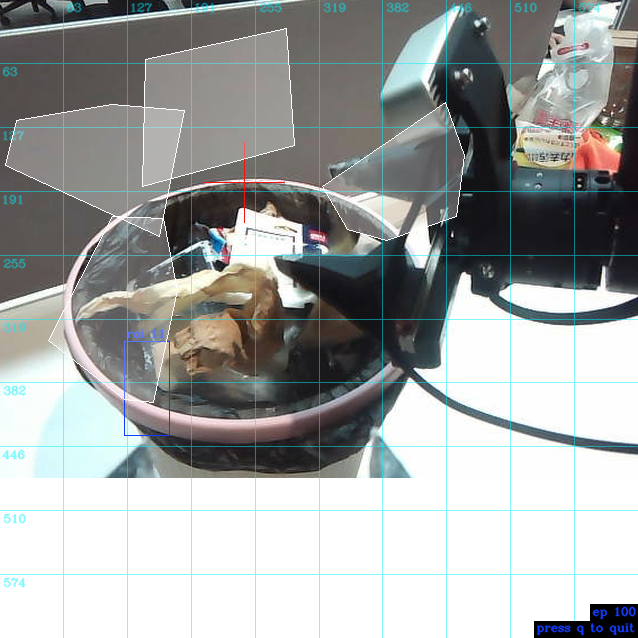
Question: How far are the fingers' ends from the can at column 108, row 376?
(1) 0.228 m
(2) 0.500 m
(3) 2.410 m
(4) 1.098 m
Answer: 1

